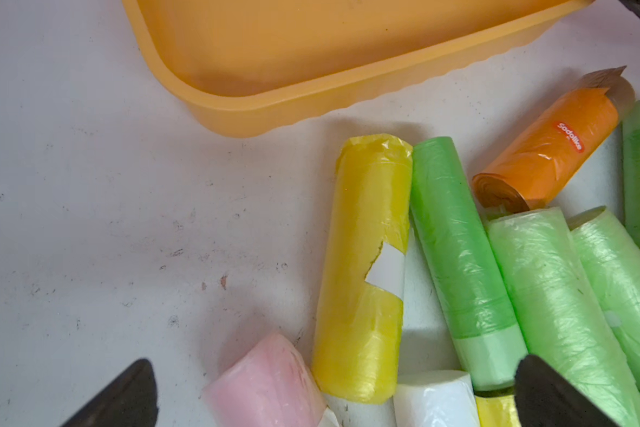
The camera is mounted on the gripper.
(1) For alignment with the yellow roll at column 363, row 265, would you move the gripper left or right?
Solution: Right
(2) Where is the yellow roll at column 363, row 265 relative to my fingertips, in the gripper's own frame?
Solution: 18 millimeters to the right; 48 millimeters down; 100 millimeters forward
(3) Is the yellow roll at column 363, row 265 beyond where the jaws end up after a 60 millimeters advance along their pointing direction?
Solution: Yes
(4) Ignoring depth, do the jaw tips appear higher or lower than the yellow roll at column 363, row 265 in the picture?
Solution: Lower
